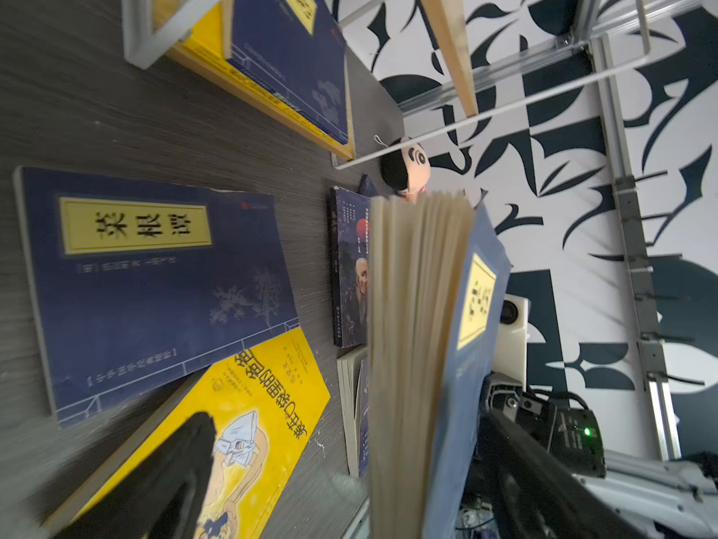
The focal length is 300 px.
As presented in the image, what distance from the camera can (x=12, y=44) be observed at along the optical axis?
157mm

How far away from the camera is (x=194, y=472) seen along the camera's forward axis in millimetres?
84

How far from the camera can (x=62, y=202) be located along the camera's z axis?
0.160 m

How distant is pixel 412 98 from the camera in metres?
0.847

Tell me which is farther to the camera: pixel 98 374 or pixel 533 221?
pixel 533 221

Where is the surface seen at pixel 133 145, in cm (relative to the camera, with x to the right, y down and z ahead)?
(-16.5, -8.5, 21.0)

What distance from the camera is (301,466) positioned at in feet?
1.081

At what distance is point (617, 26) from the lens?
65.2cm

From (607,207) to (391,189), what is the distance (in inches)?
18.91

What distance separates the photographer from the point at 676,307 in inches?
25.31

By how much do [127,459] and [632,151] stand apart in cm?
94.1

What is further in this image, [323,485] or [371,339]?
[323,485]

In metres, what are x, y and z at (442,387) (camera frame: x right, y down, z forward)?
(0.023, 0.031, 0.087)

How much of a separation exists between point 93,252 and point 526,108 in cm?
89.4

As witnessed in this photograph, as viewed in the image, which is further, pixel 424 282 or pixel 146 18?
pixel 146 18

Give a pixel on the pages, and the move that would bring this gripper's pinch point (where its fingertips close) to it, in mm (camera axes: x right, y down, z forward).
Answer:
[415, 349], offset (22, -26, -7)

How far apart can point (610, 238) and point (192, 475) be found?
86.4cm

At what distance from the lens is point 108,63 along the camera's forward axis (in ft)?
0.652
